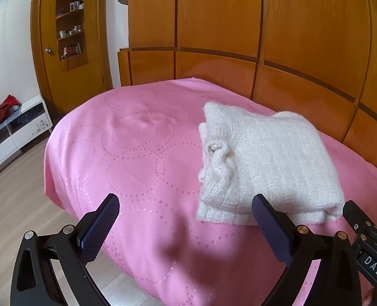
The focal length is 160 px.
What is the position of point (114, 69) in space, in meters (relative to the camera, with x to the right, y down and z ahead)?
(-0.861, -0.972, 1.560)

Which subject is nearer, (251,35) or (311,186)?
(311,186)

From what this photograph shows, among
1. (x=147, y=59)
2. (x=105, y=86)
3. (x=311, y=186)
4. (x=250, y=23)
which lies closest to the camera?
(x=311, y=186)

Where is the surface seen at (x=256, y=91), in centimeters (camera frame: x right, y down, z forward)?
(23.5, -21.2, 49.5)

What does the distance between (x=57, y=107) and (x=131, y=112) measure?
167.0 centimetres

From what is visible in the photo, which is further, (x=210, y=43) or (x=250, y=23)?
(x=210, y=43)

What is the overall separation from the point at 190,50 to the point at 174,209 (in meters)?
0.576

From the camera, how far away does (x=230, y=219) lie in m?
0.168

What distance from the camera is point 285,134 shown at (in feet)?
0.652

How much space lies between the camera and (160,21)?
50.4 cm

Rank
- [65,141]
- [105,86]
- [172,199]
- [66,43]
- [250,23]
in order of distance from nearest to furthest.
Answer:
[172,199]
[65,141]
[250,23]
[66,43]
[105,86]

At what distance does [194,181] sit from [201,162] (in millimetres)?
39

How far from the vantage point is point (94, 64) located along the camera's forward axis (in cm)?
140.9

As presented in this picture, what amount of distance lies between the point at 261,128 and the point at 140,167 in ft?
0.608

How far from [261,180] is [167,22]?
0.673m

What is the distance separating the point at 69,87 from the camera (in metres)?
1.317

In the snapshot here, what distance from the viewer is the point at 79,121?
0.317 meters

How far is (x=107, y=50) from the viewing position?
1409 mm

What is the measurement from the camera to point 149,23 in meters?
0.539

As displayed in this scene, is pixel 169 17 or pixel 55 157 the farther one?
pixel 169 17

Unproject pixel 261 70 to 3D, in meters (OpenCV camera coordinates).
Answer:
(0.242, -0.269, 0.442)

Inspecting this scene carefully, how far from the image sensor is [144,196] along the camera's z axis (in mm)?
198

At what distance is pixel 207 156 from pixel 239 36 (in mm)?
460
